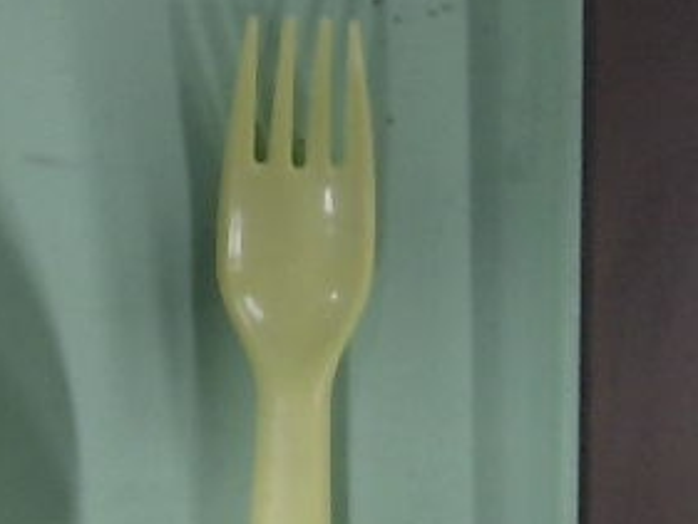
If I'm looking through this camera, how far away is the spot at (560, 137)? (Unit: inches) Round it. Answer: Approximately 8 in.
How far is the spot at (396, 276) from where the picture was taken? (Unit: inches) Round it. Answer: Approximately 8 in.
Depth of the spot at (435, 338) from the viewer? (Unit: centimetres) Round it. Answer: Approximately 22 cm.
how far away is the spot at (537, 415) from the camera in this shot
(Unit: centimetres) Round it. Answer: Approximately 22 cm.
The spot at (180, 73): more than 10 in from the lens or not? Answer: No.
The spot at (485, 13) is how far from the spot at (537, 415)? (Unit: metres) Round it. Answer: Approximately 0.07 m.
